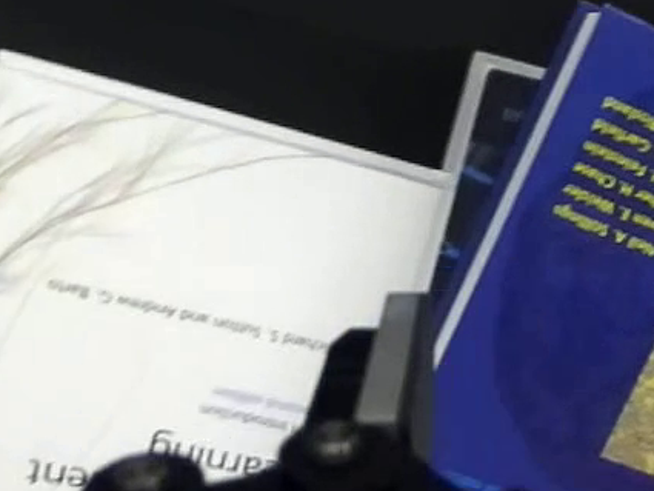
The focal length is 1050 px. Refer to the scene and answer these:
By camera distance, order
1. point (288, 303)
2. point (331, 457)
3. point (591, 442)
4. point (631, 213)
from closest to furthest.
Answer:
point (331, 457) < point (631, 213) < point (591, 442) < point (288, 303)

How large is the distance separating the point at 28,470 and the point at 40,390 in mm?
34

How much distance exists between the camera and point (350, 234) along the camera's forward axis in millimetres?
415

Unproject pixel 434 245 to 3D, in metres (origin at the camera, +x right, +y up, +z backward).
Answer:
(0.043, 0.000, -0.416)

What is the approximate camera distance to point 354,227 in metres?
0.414

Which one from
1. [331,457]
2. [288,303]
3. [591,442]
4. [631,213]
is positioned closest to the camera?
[331,457]

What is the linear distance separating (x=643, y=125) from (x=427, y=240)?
0.100 meters

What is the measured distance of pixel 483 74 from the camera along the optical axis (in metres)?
0.435

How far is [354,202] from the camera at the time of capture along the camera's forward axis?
0.411 metres

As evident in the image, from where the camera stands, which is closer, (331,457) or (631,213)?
(331,457)

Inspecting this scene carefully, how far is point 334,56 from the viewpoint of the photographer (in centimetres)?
43.0

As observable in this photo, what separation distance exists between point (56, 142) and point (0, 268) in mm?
52

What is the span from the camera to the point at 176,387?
0.431 meters

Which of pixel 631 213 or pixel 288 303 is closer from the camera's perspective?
pixel 631 213

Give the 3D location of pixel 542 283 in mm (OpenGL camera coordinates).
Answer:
(78, -14, -376)

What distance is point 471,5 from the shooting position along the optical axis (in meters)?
0.426

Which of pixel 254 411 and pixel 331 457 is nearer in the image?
pixel 331 457

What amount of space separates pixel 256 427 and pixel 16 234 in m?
0.117

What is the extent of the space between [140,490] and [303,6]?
336 millimetres

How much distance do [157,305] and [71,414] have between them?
5.5cm

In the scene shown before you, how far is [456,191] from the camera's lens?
404 millimetres

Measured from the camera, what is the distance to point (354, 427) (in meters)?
0.119

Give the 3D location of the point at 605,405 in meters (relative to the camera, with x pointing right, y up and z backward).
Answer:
(0.106, -0.061, -0.392)
